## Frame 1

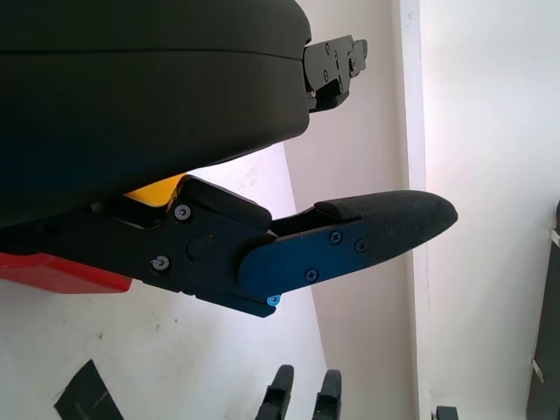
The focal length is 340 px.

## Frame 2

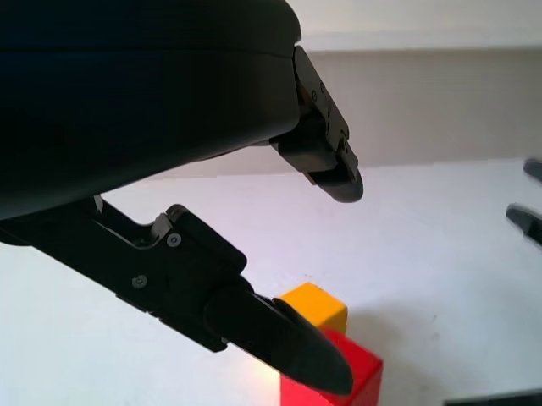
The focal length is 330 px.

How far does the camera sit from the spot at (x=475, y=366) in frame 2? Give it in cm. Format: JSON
{"estimate_cm": 25}
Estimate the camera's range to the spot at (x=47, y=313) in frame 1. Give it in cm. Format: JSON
{"estimate_cm": 17}
